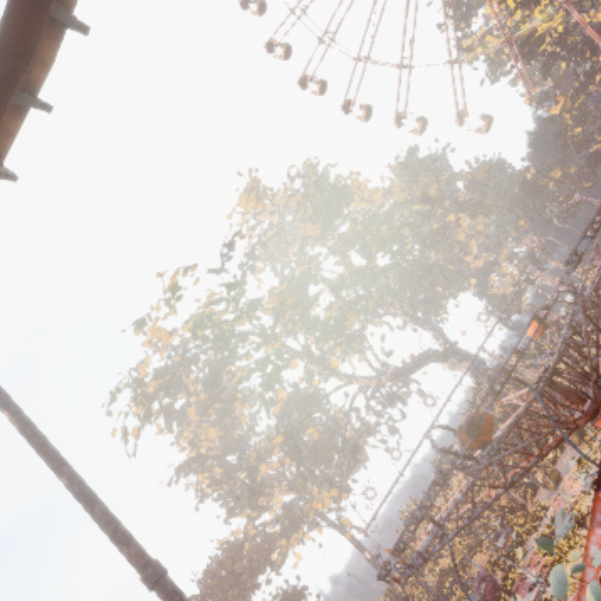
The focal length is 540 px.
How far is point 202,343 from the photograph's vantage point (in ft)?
123

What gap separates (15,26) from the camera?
406cm

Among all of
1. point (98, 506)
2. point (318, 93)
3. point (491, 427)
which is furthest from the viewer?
point (318, 93)

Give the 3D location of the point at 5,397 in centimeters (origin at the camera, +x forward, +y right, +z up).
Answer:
(566, -320, -102)

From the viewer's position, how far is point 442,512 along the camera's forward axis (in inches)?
521

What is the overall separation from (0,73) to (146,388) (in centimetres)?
3474

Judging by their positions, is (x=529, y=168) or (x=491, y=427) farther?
(x=529, y=168)

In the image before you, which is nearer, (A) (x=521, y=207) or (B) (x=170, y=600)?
(B) (x=170, y=600)

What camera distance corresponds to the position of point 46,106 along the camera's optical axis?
17.7ft

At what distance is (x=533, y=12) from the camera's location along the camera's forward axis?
48033mm

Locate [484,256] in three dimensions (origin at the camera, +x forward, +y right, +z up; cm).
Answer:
(6999, 2248, 616)

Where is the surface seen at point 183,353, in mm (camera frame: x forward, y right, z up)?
(38196, -8427, -3509)

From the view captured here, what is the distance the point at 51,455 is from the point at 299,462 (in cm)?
4069

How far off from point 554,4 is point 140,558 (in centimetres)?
5575

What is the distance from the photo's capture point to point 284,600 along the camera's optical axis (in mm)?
62554

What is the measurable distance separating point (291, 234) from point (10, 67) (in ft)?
136

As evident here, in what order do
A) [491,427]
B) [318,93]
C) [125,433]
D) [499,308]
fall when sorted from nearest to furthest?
[491,427] < [125,433] < [318,93] < [499,308]

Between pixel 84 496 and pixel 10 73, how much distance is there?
3.92 m

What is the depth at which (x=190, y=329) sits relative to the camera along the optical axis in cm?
3649

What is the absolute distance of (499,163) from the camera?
75.1m

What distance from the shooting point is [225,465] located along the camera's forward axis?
66.7 m

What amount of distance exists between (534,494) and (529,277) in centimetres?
4229

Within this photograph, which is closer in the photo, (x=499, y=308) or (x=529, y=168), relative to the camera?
(x=529, y=168)
